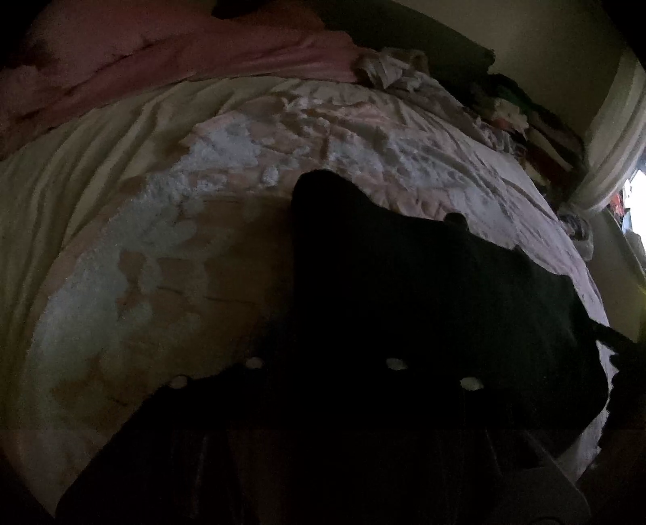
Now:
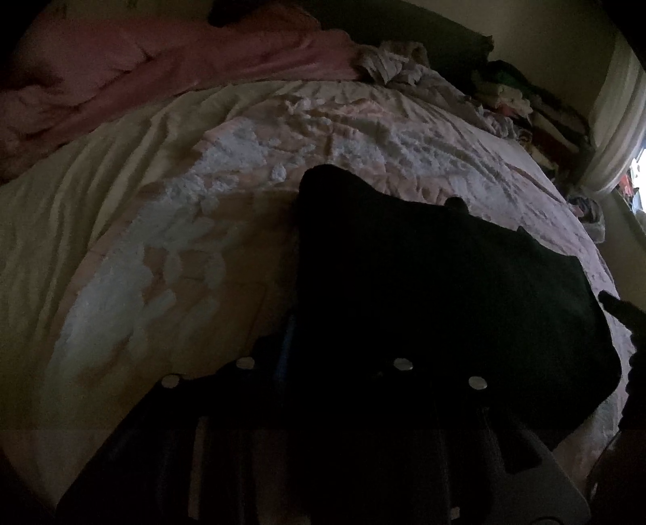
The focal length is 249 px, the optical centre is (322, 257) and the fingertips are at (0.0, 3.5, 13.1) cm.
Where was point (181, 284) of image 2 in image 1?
[159, 297]
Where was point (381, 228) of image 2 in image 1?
[381, 245]
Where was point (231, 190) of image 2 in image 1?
[217, 191]
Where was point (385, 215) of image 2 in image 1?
[385, 228]
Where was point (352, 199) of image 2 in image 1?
[351, 211]
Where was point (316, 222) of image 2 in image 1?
[311, 235]
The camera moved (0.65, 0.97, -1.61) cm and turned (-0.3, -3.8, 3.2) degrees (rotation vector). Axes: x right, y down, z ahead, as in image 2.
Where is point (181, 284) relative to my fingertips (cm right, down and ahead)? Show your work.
In image 1: (159, 297)
Lens distortion: too large to triangulate
Estimated depth ≈ 14.4 cm
Right of the camera ≈ -9.3 cm
Down from the camera ≈ 1.8 cm
Offset = (right, down, depth) − fingertips = (-9.3, 1.8, 14.4) − (0.0, 3.5, 13.1) = (-9.3, -1.7, 1.3) cm
If I closed now, would that point be between the fingertips? no
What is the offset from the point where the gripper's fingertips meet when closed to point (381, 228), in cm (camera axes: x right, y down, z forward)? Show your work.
In image 1: (381, 245)
Lens distortion: small
Without the rotation = (381, 245) rotated by (0.3, 3.8, -3.2) degrees = (398, 240)
Parallax in x = 398 − 381 = 17 px
Pixels from centre = 398 − 322 = 76 px
Depth = (focal length × move right − pixels from centre × move ahead) / parallax = (249 × 0.65 − 76 × (-1.61)) / 17 = (161.85 − (-122.36)) / 17 = 284.21 / 17 = 16.7 cm
Right of the camera ≈ 4.1 cm
Down from the camera ≈ -2.0 cm
Offset = (right, down, depth) − fingertips = (4.1, -2.0, 16.7) − (0.0, 3.5, 13.1) = (4.1, -5.5, 3.6) cm
If I closed now, would that point be between the fingertips? no
